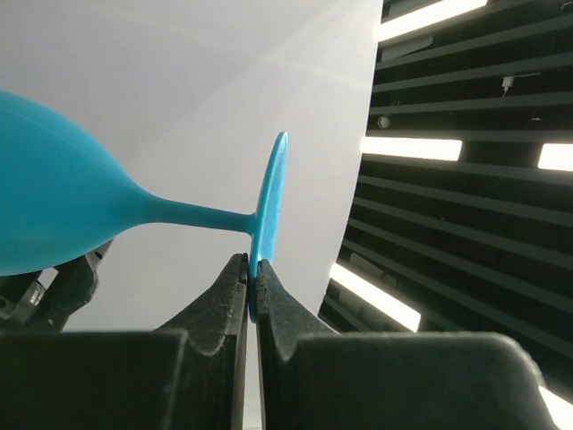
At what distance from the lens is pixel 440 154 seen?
1.915 meters

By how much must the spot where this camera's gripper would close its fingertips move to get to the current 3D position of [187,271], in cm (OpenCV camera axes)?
(-16.8, 8.5, 55.0)

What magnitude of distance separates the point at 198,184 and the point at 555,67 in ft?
5.154

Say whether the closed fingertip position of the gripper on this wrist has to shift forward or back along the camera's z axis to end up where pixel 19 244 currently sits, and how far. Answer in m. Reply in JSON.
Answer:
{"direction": "back", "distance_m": 0.024}

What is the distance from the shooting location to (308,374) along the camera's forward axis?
33 millimetres

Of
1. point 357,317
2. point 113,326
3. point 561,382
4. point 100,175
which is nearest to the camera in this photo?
point 100,175

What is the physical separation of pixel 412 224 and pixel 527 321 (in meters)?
0.711

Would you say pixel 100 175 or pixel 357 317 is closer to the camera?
pixel 100 175

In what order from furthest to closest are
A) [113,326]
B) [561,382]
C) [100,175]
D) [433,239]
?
[433,239]
[561,382]
[113,326]
[100,175]

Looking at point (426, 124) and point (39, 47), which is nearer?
point (39, 47)

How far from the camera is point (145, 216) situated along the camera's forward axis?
142 mm

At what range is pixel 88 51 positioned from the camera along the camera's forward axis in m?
0.580

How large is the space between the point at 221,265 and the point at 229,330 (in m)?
0.656

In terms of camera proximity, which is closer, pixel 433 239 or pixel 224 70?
pixel 224 70

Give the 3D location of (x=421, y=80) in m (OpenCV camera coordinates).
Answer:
(0.728, -0.731, 2.163)

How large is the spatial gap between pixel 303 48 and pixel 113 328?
603 mm

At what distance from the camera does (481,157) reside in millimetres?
1751

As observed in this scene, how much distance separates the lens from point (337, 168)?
763 millimetres

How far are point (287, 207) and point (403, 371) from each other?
71.1 centimetres

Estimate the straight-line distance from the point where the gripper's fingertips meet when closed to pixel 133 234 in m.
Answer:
0.559

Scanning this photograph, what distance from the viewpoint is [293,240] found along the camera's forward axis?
2.503ft

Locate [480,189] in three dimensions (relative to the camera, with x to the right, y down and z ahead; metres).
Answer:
(0.869, -0.114, 1.808)

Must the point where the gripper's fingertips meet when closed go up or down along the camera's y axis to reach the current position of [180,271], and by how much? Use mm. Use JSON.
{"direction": "down", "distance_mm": 85}

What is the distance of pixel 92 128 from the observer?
1.972ft

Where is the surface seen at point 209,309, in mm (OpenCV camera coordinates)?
(-18, 22, 91)

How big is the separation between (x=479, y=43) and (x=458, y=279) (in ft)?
3.580

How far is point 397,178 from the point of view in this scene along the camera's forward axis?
223.4cm
